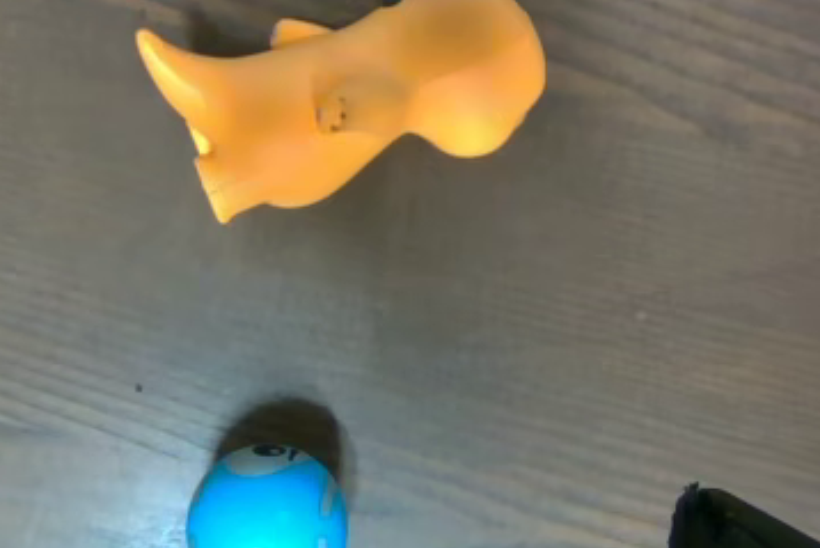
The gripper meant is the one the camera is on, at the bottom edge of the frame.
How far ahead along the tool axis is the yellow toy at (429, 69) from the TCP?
about 19.5 cm
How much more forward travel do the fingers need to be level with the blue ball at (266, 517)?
about 11.8 cm
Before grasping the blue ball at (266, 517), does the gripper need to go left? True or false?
true
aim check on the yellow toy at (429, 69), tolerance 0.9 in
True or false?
false
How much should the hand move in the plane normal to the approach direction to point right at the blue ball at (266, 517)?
1.6 cm left; 11.5 cm down
